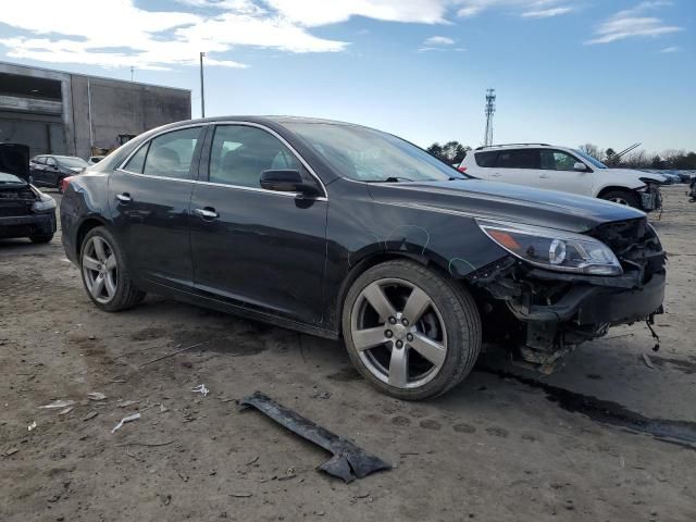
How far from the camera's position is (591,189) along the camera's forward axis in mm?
11797

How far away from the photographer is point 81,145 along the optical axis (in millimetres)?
44219

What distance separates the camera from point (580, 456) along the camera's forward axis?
2.66 metres

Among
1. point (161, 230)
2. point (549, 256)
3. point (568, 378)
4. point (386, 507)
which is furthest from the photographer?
point (161, 230)

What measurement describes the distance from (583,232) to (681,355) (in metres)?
1.83

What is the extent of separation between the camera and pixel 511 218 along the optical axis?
295 centimetres

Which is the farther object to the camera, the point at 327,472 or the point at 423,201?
the point at 423,201

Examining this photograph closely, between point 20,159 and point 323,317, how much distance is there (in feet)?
25.2

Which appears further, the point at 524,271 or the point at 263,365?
the point at 263,365

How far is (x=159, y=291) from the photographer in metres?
4.44

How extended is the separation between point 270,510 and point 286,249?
1.66 m

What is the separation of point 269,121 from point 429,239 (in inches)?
61.1

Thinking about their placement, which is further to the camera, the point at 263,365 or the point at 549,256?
the point at 263,365

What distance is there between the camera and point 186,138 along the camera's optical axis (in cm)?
435

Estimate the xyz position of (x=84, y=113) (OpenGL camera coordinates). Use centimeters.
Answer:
(-2046, 1143, -4412)

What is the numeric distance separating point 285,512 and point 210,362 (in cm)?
173

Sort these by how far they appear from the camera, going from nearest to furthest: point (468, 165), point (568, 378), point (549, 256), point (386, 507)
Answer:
point (386, 507)
point (549, 256)
point (568, 378)
point (468, 165)

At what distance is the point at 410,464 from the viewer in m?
2.55

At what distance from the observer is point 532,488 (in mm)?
2383

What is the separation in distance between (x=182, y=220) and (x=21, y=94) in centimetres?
4628

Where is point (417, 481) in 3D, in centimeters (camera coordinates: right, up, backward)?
(29, -94, -243)

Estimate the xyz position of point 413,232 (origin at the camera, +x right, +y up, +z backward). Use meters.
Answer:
(0.35, 0.15, -3.05)

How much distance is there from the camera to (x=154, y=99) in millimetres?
48844
